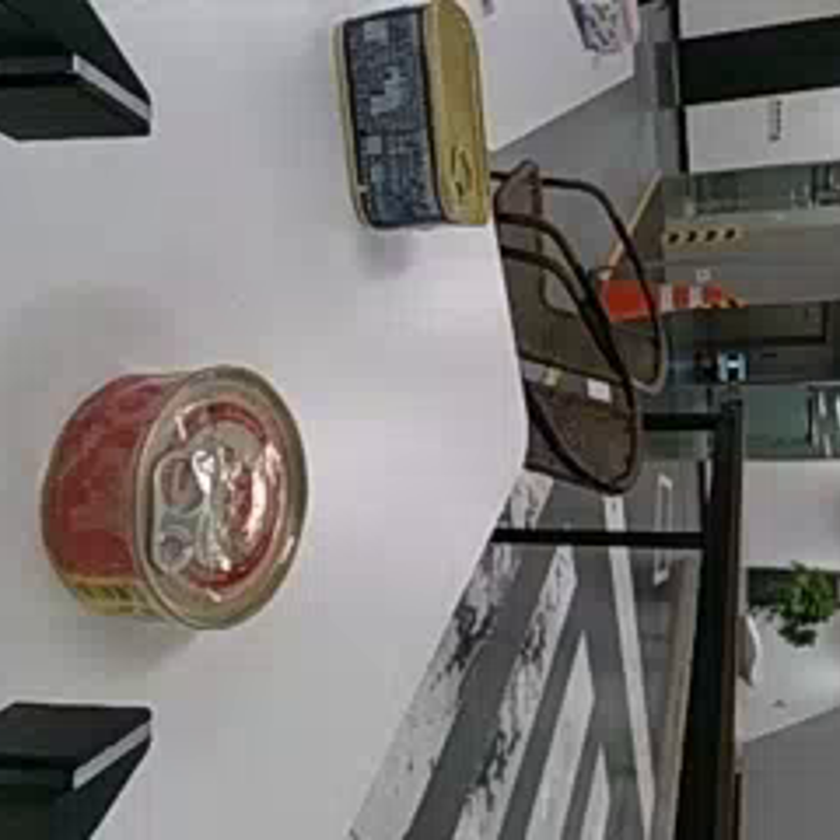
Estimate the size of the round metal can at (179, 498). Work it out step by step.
Actual size ≈ 8.0 cm
Edges: (43, 498), (306, 498)
Size in pixels = 306 − 43 = 263 px
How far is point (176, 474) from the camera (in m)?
0.205
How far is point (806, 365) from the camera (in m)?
8.588
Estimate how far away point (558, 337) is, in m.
1.940
